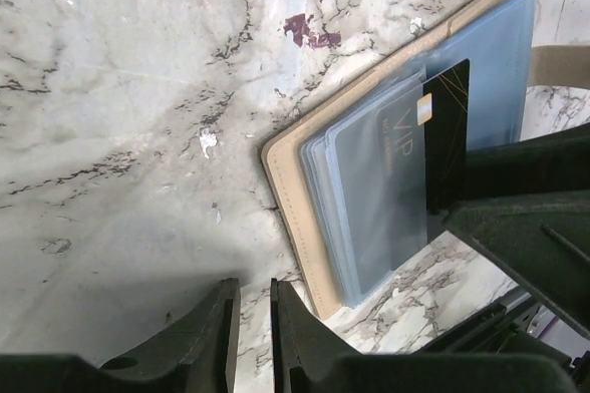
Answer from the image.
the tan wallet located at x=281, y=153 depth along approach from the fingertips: 0.03 metres.
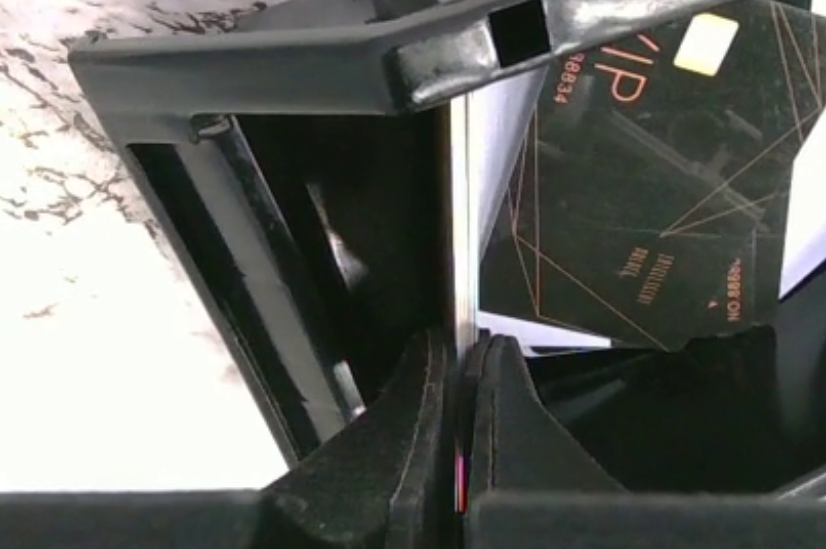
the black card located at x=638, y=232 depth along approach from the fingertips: 0.03 metres.
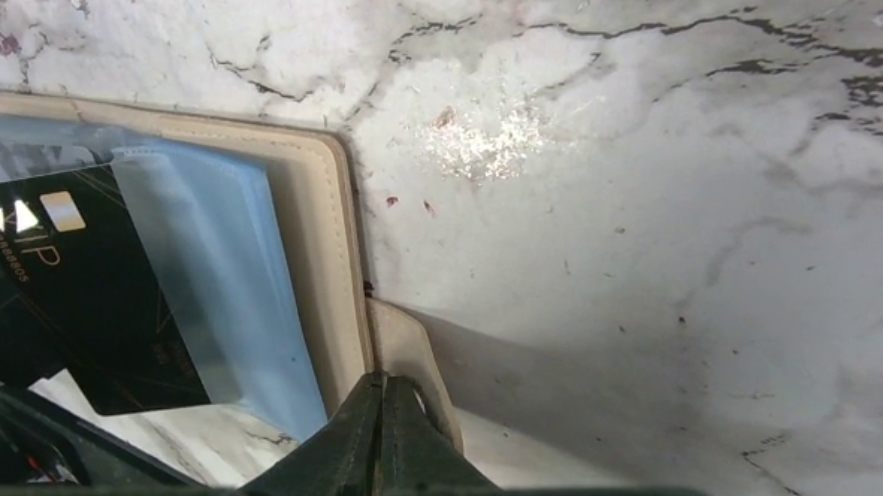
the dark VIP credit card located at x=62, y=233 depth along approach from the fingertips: 0.04 metres.
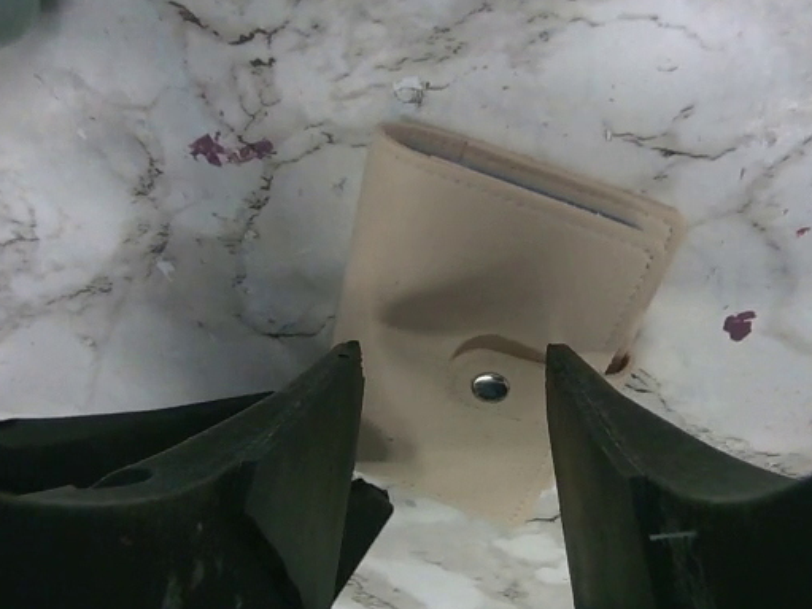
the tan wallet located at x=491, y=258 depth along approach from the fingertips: 0.02 metres.
